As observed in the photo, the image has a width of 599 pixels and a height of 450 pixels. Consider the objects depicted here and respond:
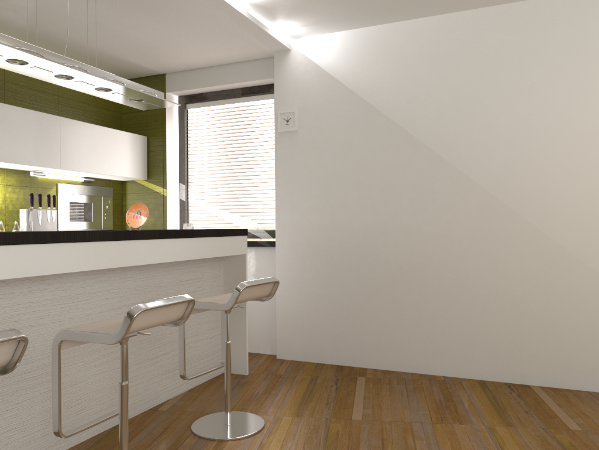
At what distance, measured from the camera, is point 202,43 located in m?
4.29

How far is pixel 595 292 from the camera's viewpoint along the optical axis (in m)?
3.55

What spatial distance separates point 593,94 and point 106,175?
400cm

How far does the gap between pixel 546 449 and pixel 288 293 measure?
2.34 metres

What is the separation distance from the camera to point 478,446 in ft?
8.84

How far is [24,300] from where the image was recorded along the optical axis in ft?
8.15

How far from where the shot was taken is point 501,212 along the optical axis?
379 centimetres

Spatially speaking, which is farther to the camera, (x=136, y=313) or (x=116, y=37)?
(x=116, y=37)

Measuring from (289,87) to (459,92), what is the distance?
1.42m

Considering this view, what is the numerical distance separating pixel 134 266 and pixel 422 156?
2.27m

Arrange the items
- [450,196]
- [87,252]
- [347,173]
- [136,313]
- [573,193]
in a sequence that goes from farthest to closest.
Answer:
[347,173], [450,196], [573,193], [87,252], [136,313]

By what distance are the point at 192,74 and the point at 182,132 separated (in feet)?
1.91

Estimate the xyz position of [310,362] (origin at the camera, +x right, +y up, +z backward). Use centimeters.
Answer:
(9, -116, -439)

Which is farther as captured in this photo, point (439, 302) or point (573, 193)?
point (439, 302)

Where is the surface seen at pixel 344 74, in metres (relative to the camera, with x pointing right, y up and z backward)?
(0.37, 1.24, -4.27)

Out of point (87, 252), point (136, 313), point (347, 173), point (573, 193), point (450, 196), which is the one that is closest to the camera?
point (136, 313)

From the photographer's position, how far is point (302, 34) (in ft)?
14.2

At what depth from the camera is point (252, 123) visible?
16.2ft

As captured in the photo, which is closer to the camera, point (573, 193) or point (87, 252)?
point (87, 252)

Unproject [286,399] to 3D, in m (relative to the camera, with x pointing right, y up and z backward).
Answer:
(-0.09, -1.16, -3.44)

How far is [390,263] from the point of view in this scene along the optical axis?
412 cm

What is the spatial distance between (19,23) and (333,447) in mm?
3651

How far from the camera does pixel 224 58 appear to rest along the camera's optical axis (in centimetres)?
467
